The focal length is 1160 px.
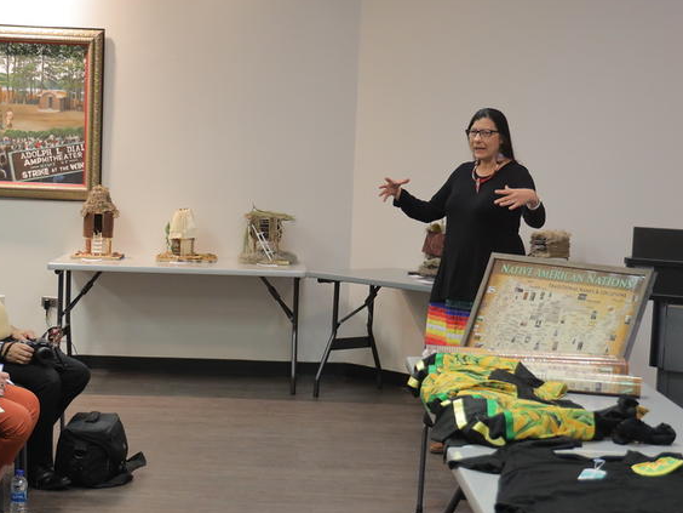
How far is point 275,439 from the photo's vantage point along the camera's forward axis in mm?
6138

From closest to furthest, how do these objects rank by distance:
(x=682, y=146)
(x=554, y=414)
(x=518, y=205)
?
(x=554, y=414) < (x=518, y=205) < (x=682, y=146)

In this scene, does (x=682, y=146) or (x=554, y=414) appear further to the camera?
(x=682, y=146)

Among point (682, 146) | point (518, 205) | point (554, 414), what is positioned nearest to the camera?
point (554, 414)

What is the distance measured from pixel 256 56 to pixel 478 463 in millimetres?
5532

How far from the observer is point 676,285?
4.33 meters

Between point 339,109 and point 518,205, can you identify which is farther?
point 339,109

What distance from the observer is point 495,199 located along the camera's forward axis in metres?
5.06

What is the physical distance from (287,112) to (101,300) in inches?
71.7

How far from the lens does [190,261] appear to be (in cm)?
753

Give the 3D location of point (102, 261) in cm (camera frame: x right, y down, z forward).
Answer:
(-154, 3, 739)

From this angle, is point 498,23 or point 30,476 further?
point 498,23

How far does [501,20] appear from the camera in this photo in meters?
7.45

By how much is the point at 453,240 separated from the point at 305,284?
9.52ft

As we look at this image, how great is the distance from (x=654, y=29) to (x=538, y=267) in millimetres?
3409

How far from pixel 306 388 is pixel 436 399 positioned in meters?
4.46

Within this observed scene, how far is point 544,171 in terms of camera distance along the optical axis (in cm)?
736

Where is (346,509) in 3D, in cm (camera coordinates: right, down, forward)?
(2, 107, 491)

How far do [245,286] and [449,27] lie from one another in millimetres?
2226

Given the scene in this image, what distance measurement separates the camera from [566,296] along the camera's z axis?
4049 mm

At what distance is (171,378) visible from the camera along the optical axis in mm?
7729

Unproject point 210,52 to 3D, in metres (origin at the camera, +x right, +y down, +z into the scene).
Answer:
(-0.89, -1.38, 7.83)

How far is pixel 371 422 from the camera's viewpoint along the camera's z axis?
6671mm
